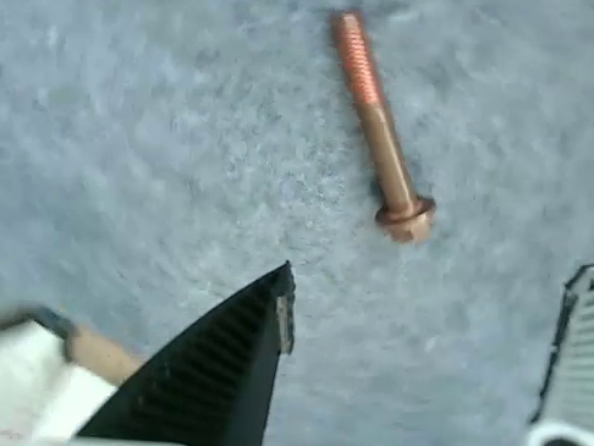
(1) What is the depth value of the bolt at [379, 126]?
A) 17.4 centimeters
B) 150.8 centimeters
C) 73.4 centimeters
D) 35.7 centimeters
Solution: A)
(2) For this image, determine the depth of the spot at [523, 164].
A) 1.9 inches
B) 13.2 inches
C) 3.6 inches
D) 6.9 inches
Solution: D)
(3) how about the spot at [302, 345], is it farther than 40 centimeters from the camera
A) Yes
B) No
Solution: B)
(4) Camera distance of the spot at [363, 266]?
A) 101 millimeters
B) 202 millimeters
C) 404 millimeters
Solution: B)
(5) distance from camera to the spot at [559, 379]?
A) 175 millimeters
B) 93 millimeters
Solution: B)
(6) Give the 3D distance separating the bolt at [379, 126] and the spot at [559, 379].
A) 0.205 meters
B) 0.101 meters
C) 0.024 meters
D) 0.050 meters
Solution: B)
